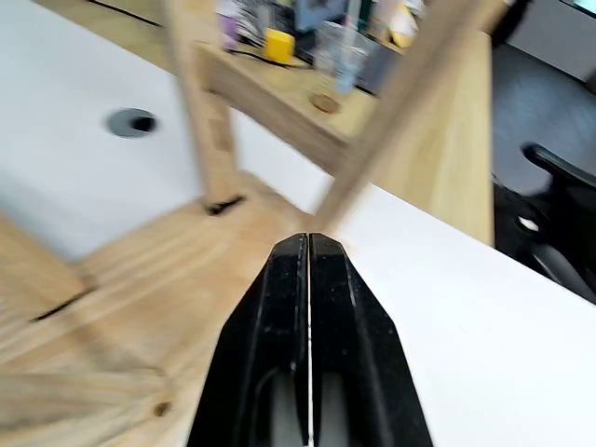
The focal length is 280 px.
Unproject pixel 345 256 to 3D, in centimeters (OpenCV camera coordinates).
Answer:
(1.2, 0.6, 7.8)

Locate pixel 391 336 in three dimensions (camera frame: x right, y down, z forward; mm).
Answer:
(18, 21, 59)

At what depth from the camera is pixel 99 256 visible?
0.235 meters

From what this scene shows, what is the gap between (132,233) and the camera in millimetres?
259

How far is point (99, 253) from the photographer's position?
0.777 ft

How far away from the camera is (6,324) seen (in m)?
0.184

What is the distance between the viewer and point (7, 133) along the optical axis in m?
0.294

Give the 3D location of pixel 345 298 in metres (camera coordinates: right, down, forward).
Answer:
(0.009, 0.014, 0.063)

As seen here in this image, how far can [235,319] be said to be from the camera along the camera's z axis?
0.062m

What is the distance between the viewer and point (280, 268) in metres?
0.070

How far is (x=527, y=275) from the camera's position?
1.207ft

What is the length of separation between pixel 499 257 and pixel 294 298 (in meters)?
0.409

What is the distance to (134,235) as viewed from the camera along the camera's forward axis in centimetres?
25.7

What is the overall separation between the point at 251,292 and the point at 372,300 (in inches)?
1.11
